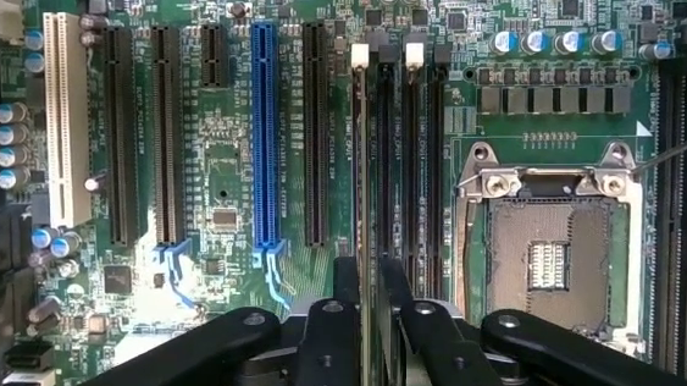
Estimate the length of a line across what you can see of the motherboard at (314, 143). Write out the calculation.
Physical span ≈ 26.2 cm
Opposite edges: (29, 159), (656, 124)
Span in the image = √((656 − 29)² + (159 − 124)²) = 628 px
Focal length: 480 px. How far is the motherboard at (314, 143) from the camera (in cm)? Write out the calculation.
Depth = focal length × physical span ÷ span in the image = 480 × 26.2 ÷ 628 = 20.0 cm
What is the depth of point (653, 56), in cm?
18.9
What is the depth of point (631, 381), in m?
0.081
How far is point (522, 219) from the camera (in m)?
0.196
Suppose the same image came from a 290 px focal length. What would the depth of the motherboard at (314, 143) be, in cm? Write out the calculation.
Depth = focal length × physical span ÷ span in the image = 290 × 26.2 ÷ 628 = 12.1 cm
